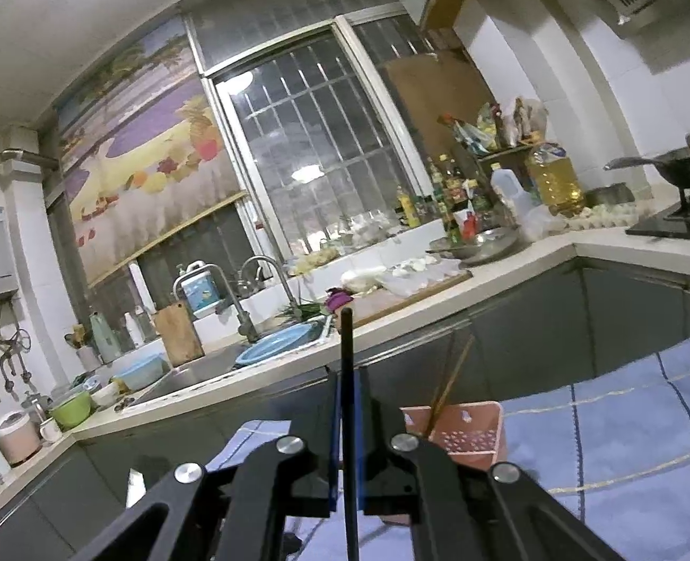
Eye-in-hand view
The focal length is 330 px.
Prompt: Which of the surface at <182, 104> and the surface at <323, 469> is at the front, depth-wise?
Response: The surface at <323, 469>

Prompt: Which of the surface at <186, 277> and the surface at <278, 209> is at the front, depth-wise?
Response: The surface at <186, 277>

Prompt: Which of the surface at <492, 39> and the surface at <457, 60> is at the front, depth-wise?
Response: The surface at <492, 39>

Prompt: Kindly provide the distance between the surface at <457, 60> and the surface at <392, 31>.
Response: 0.43m

